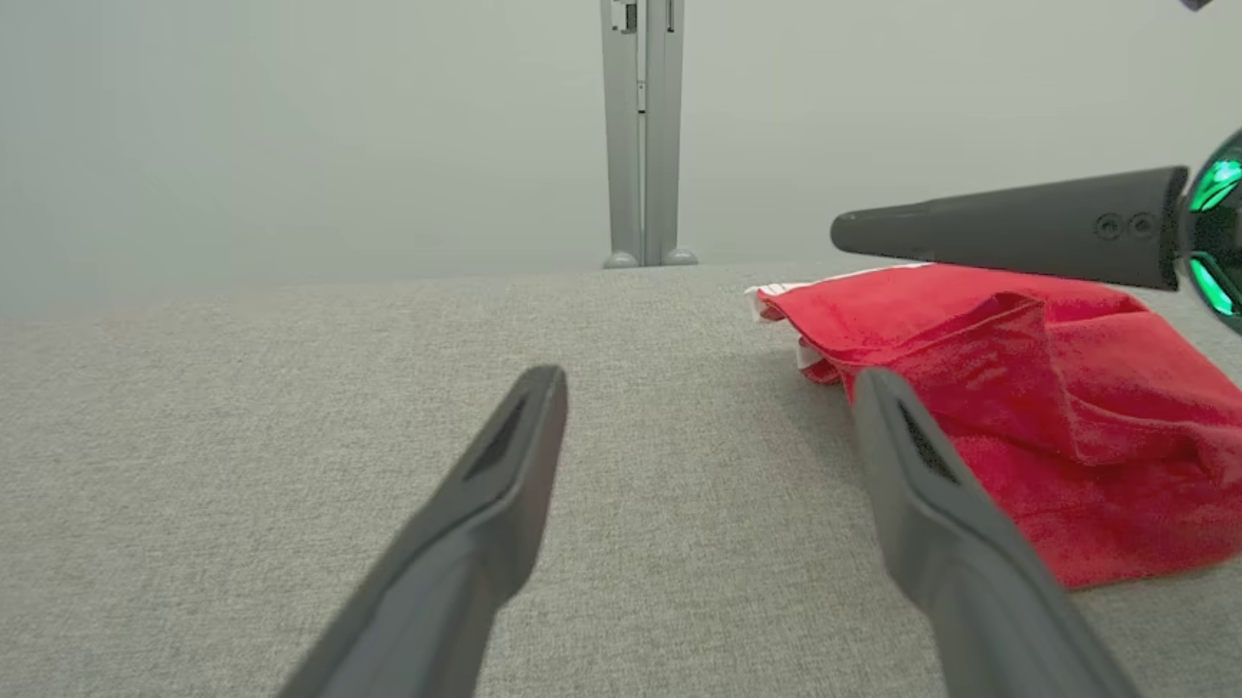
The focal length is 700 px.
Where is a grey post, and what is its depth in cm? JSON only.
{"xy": [640, 62], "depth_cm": 67.9}
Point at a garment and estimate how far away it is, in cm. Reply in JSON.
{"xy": [1106, 433], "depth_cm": 23.3}
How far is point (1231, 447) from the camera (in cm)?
22.5
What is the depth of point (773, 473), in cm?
27.3
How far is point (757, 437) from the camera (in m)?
0.291
